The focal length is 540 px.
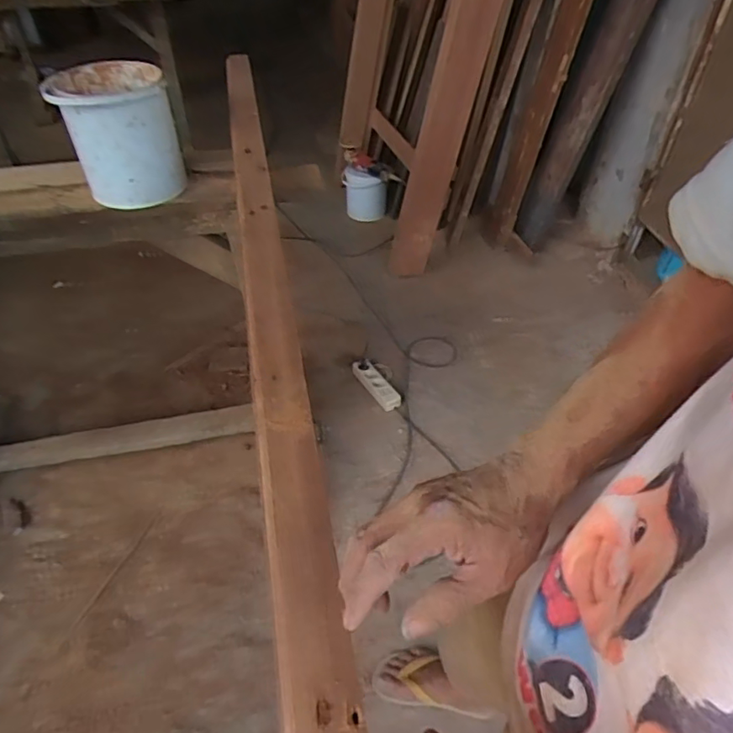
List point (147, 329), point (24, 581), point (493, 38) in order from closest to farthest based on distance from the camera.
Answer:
point (24, 581), point (493, 38), point (147, 329)

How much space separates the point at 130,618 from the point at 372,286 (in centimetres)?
131.7

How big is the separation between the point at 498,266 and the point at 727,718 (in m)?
1.994

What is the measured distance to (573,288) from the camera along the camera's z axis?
1.995 metres

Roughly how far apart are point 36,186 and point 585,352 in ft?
5.170

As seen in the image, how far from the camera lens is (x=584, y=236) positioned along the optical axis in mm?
2139

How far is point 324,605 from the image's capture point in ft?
1.271

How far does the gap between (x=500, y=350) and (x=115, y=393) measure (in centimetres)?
123.4

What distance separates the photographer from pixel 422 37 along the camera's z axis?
228.7cm

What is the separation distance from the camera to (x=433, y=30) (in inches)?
89.34

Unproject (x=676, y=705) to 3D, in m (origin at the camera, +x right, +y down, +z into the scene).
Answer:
(0.125, 0.137, 0.220)

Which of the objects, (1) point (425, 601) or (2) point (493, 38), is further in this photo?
(2) point (493, 38)

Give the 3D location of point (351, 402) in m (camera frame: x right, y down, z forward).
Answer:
(-0.045, 0.110, 1.670)

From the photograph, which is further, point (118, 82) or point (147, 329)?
point (147, 329)

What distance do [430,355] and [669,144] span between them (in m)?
0.975

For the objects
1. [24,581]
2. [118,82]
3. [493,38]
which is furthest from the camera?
[493,38]

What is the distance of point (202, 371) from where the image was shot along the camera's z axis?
1.754 meters

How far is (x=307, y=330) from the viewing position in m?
1.831

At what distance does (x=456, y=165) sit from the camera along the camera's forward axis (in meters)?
1.903

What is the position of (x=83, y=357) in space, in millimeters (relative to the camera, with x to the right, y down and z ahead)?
(-937, -29, 1802)

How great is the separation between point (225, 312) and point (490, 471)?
69.89 inches

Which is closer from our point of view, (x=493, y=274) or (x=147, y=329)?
(x=147, y=329)

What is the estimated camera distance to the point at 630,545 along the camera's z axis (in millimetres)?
307
